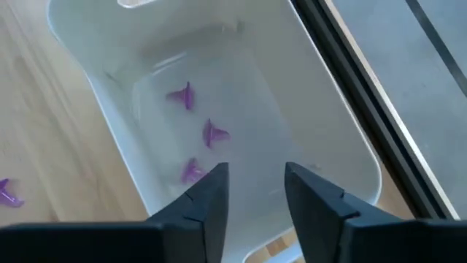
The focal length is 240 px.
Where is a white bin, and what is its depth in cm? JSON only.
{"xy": [232, 46], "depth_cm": 22.5}
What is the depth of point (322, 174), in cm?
19.8
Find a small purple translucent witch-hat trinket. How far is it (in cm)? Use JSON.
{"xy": [182, 96], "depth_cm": 21.1}
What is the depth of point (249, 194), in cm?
20.9
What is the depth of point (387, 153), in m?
0.227
